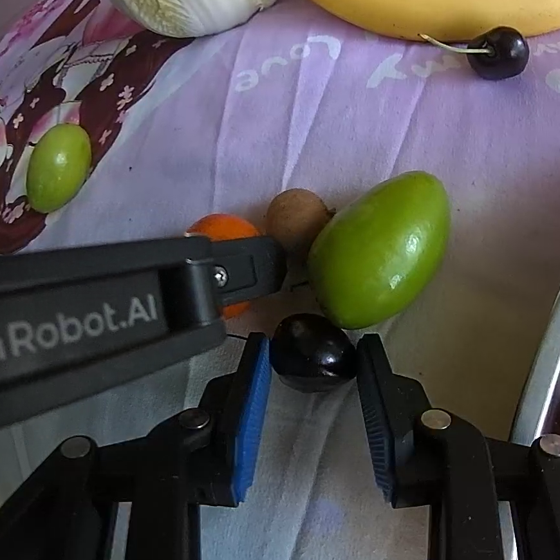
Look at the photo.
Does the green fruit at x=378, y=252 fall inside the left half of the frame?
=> no
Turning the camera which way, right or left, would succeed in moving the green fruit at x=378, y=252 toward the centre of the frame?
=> right
